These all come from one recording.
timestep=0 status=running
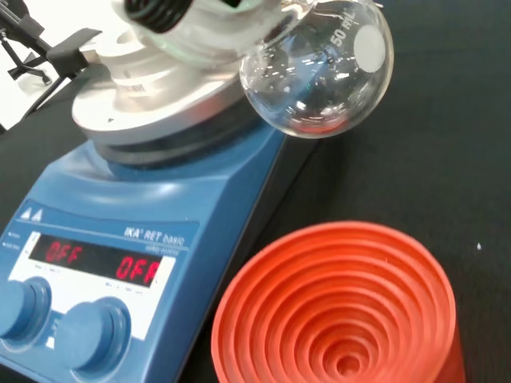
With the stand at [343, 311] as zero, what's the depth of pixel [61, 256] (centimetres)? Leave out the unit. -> 6.1
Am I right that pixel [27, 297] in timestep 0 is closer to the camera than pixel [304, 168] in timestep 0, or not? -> yes
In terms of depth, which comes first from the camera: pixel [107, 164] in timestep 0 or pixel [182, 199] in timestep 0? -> pixel [182, 199] in timestep 0
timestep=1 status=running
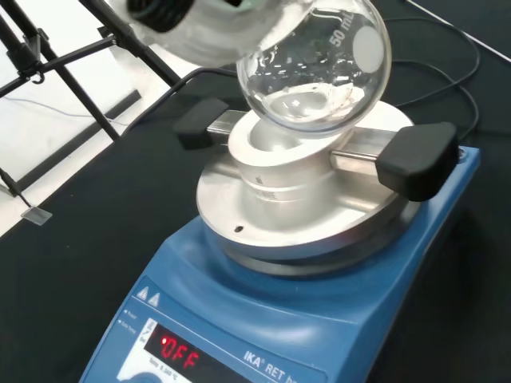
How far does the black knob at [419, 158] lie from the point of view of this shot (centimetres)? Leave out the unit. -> 23.1
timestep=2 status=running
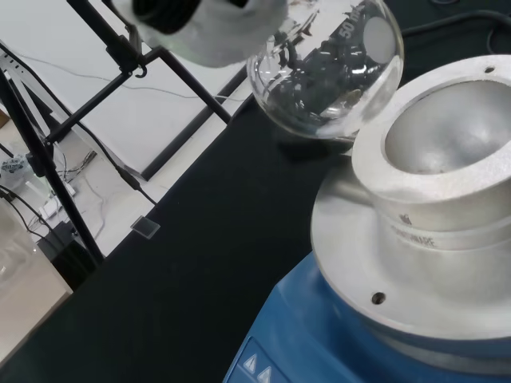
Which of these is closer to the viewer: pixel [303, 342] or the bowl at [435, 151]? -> bowl at [435, 151]
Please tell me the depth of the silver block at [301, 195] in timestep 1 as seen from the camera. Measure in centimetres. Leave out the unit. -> 27.6
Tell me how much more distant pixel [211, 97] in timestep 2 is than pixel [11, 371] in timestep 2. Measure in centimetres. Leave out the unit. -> 54.6
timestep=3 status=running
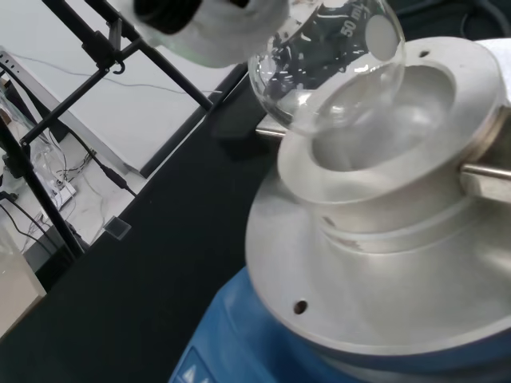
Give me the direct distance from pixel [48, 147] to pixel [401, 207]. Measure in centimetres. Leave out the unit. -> 306.7
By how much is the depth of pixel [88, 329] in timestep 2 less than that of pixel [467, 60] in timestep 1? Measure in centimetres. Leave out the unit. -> 6.9
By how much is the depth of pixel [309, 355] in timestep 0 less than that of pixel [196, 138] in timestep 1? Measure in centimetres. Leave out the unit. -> 12.1
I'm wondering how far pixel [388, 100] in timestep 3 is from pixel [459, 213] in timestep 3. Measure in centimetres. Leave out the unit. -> 4.6
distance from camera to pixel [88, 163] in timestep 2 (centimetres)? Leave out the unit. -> 274.6
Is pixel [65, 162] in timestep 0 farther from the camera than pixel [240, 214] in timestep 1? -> yes
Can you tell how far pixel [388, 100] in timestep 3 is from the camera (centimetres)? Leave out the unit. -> 16.6
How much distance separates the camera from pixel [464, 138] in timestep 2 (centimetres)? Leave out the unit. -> 18.3
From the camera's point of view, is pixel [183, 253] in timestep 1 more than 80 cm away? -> no
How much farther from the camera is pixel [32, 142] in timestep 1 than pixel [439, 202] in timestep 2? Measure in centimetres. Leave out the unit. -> 205.7
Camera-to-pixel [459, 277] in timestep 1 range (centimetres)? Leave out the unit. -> 31.8
